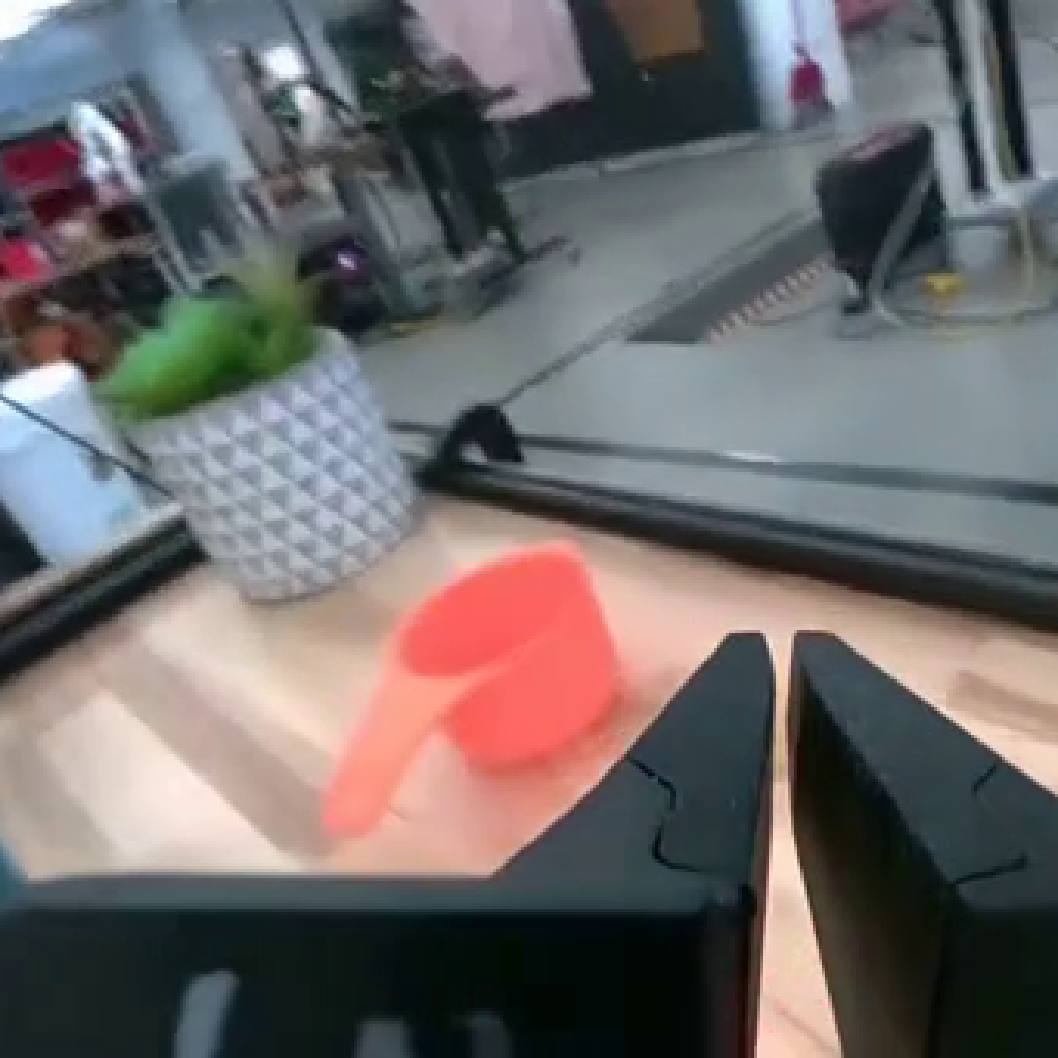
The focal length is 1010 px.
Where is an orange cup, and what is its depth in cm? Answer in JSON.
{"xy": [532, 643], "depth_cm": 37.7}
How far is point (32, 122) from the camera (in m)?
3.998
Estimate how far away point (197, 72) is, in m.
4.249
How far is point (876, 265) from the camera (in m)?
2.958
